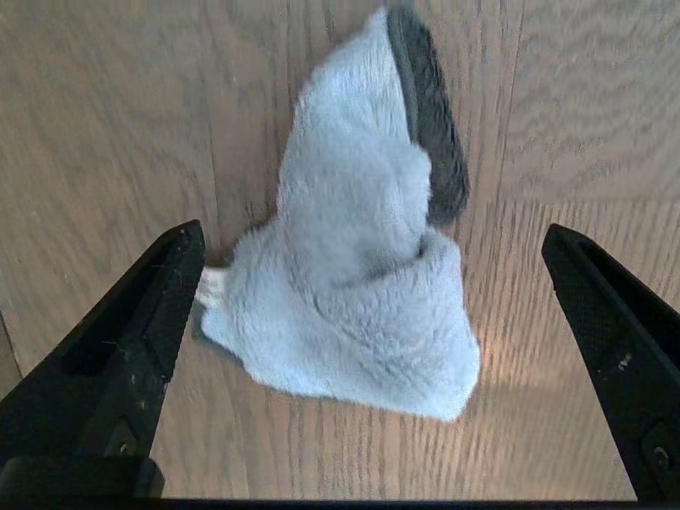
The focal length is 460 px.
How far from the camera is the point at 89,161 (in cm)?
21.1

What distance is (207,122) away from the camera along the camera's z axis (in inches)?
7.98

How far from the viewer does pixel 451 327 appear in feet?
0.487

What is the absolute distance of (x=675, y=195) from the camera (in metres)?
0.208

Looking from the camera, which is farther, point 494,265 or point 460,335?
point 494,265

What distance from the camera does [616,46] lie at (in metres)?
0.189

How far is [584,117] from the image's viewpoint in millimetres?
197

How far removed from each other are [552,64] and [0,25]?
0.228 m

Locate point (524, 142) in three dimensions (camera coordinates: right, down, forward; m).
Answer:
(0.079, -0.048, 0.200)

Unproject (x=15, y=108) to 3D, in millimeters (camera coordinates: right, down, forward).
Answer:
(-143, -65, 202)

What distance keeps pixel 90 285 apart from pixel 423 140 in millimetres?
180

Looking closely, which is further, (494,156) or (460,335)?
(494,156)

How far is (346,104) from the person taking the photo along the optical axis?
0.489 ft

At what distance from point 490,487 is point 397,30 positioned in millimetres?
248

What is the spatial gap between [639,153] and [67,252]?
0.888 feet

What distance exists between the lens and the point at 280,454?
0.253 meters

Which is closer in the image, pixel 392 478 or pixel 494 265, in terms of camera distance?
pixel 494 265

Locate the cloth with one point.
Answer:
[350,312]
